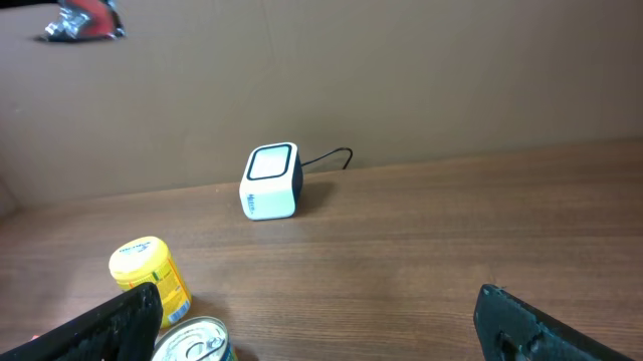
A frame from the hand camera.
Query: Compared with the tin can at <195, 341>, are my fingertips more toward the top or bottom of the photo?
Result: The fingertips are closer to the top edge than the tin can at <195, 341>.
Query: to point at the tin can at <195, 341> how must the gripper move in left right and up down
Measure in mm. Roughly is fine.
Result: Move 113 millimetres left and 185 millimetres down to align with the tin can at <195, 341>.
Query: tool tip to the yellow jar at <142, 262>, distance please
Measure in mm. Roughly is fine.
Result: The gap is 301 millimetres.
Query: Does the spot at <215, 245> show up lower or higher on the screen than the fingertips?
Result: The spot at <215, 245> is higher in the image.
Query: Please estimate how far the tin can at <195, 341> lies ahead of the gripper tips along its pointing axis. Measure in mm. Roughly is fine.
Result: Close to 134 millimetres.
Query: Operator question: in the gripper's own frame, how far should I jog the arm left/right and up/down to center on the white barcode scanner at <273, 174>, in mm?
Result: To line the gripper up with the white barcode scanner at <273, 174> in its own frame, it should move 75 millimetres left and 141 millimetres down.
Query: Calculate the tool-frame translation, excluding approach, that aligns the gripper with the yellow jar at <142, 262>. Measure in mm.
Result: The alignment correction needed for the yellow jar at <142, 262> in the gripper's frame is 182 millimetres left and 144 millimetres down.
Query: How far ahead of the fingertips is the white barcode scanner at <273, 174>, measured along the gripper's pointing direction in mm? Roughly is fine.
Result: The white barcode scanner at <273, 174>: 409 millimetres.
